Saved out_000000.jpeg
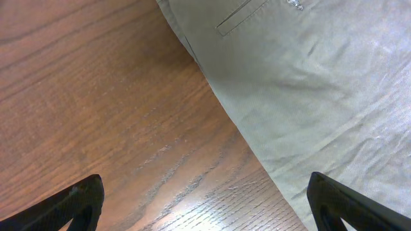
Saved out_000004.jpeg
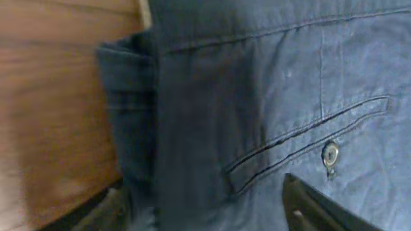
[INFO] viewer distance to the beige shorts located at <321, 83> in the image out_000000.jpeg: 19 cm
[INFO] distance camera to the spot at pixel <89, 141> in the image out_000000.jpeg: 21 cm
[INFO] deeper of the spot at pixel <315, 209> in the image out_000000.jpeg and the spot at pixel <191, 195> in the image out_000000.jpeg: the spot at pixel <191, 195> in the image out_000000.jpeg
